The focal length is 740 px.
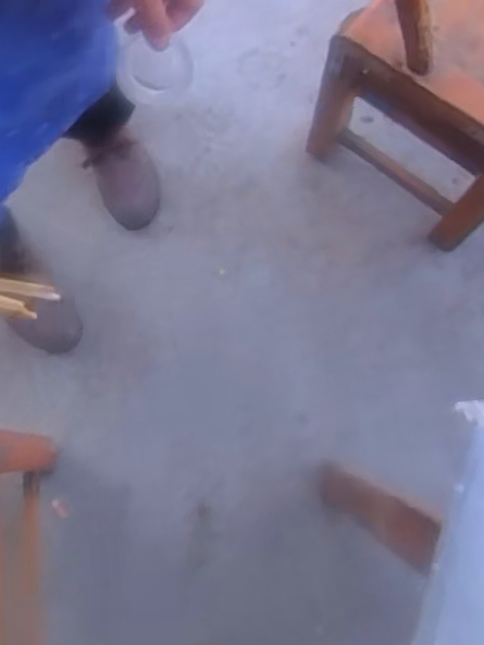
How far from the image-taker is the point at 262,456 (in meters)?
1.171

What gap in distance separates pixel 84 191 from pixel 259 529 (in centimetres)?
58.6

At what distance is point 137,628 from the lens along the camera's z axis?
3.668ft

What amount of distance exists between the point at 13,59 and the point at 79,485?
2.192 ft

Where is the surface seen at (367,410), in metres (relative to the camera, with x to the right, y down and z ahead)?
(0.176, 0.120, 1.151)

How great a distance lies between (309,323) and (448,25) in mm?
481

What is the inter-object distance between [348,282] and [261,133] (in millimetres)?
302

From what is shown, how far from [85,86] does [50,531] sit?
0.659 meters

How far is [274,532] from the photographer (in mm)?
1155

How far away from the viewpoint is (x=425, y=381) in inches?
46.31

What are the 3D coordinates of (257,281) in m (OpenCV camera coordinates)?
(0.021, -0.071, 1.211)

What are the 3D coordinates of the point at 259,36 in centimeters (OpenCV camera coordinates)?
(3.2, -52.6, 131.6)

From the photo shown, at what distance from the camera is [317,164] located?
49.47 inches

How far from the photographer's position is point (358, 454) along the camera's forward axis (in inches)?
44.96

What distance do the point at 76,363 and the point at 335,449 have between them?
0.409 m

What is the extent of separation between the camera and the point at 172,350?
1.197m

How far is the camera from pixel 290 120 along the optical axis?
1281 mm

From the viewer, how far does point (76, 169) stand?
47.23 inches
